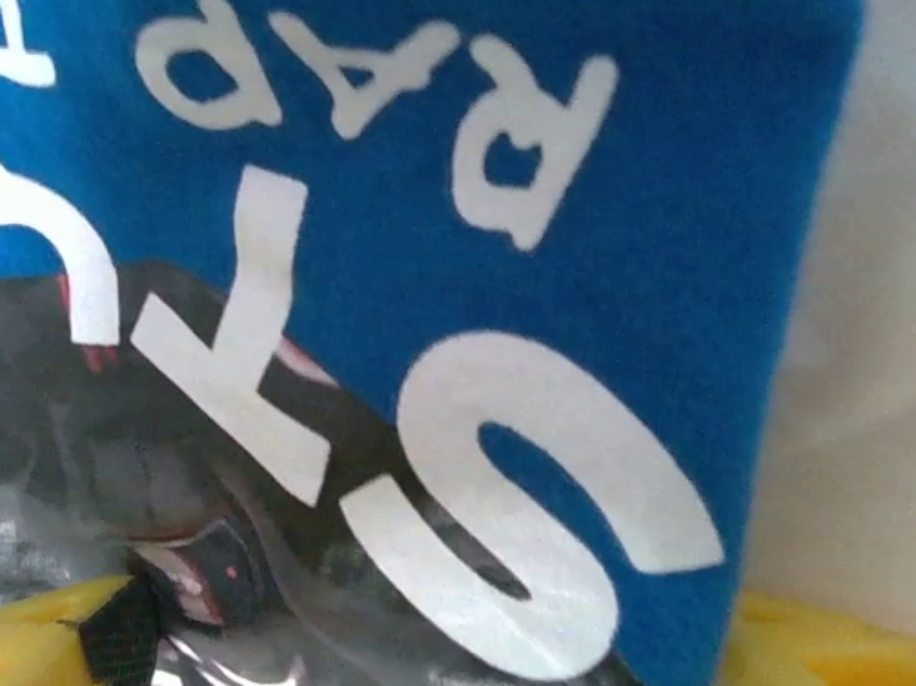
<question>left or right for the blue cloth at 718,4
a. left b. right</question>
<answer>b</answer>
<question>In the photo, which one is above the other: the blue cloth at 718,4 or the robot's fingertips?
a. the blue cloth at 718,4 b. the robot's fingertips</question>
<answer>a</answer>
